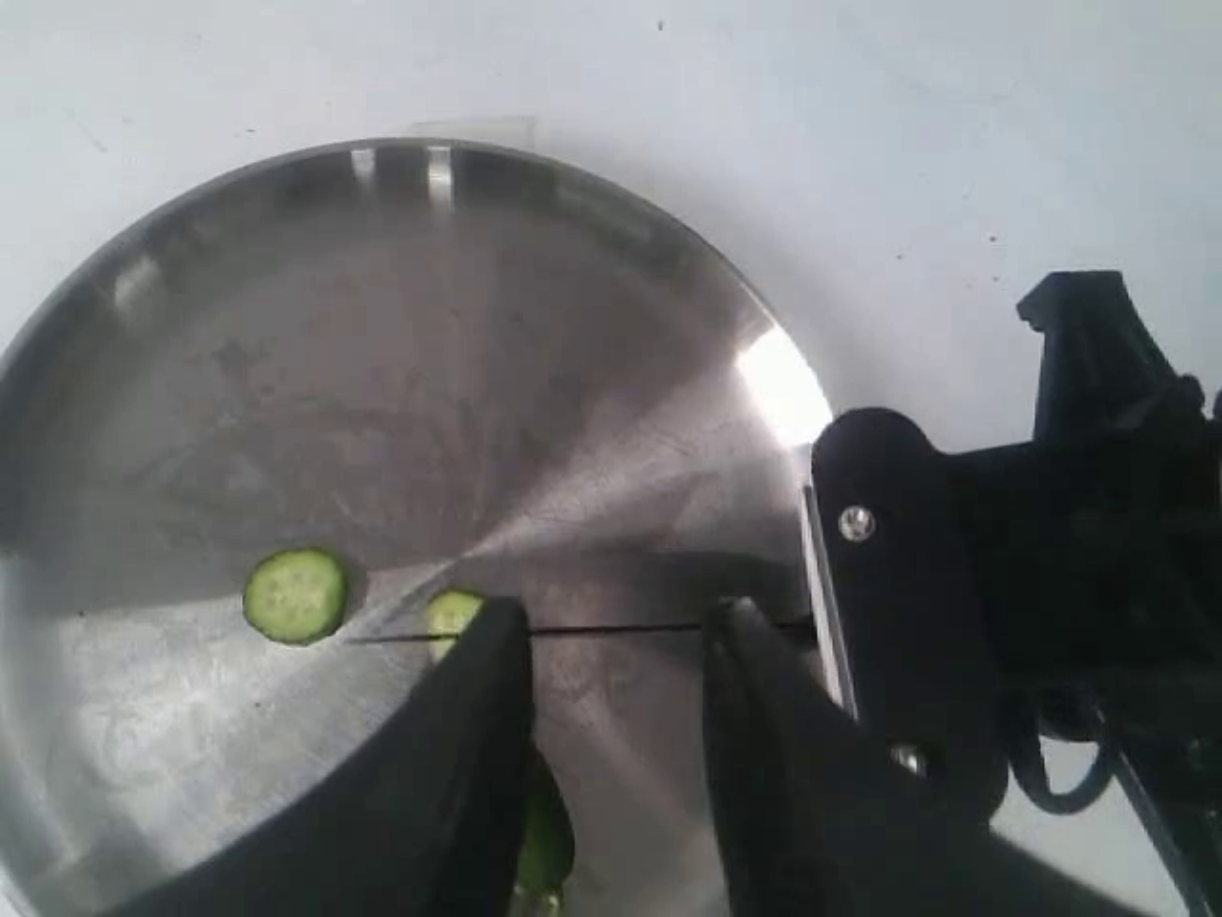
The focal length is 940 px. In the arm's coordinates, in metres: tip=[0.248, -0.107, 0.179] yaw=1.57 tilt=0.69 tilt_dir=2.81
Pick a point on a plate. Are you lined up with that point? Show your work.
Plate: pixel (575, 213)
Where the gripper would land if lowered straight down: (469, 683)
Error right in the picture ≈ 0.030 m
Error up in the picture ≈ 0.152 m
Picture right, in the arm's axes = (cos(yaw), sin(yaw)) = (cos(1.57), sin(1.57)) = (0.001, 1.000)
Picture up, in the arm's axes = (-sin(yaw), cos(yaw)) = (-1.000, 0.001)
Move = error right · picture right + error up · picture up = 0.030 · (0.001, 1.000) + 0.152 · (-1.000, 0.001) = (-0.152, 0.030) m
Target = tip + move = (0.248, -0.107) + (-0.152, 0.030) = (0.096, -0.077) m
Length of the move = √((-0.152)² + 0.030²) = 0.155 m
Lined up (within 0.02 m)? 0.155 ≥ 0.02, so no
